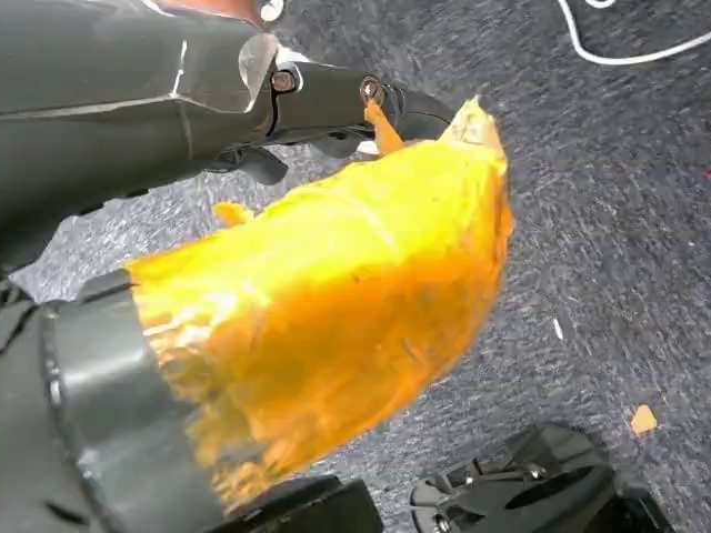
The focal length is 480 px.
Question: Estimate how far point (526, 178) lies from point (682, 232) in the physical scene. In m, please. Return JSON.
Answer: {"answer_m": 0.182}

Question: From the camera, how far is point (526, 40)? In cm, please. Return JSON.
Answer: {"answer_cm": 64.2}

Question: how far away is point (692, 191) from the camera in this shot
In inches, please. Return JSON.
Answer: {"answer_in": 20.6}

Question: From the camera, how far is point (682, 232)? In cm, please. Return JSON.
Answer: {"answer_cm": 52.3}

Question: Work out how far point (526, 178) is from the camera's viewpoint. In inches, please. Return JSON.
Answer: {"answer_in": 24.1}

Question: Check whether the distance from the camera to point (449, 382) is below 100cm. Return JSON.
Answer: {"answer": true}

